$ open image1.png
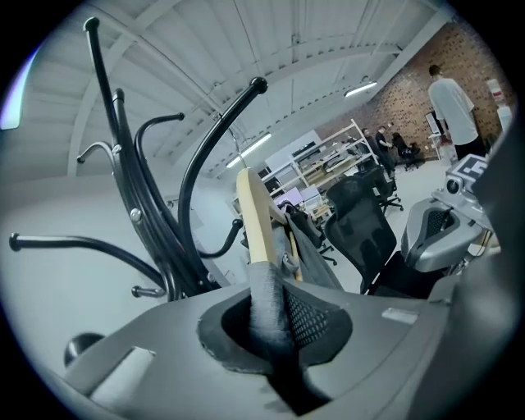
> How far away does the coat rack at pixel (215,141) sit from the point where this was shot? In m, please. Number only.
0.11
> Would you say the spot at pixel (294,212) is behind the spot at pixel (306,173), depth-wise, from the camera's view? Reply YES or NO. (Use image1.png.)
NO
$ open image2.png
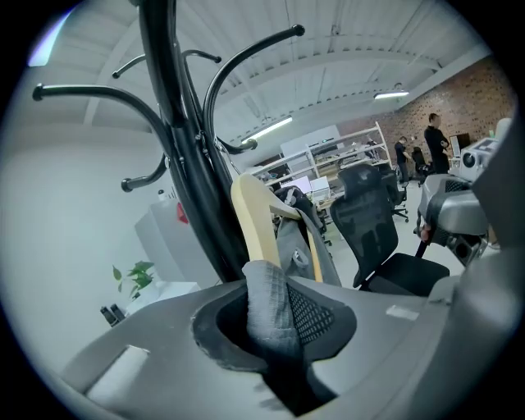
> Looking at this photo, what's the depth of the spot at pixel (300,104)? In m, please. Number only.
2.19
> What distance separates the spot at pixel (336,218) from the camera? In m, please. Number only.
0.58
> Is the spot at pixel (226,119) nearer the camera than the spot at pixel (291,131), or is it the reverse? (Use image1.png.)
spot at pixel (226,119)
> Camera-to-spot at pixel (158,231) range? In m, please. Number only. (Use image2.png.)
0.71
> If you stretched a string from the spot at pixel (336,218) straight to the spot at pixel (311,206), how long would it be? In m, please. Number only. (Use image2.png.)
1.05
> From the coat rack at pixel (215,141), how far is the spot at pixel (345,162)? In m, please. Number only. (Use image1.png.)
3.23
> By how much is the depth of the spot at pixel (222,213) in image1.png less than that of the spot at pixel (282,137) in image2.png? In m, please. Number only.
0.43
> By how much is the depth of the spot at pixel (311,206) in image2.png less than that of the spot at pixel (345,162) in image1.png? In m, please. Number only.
0.87
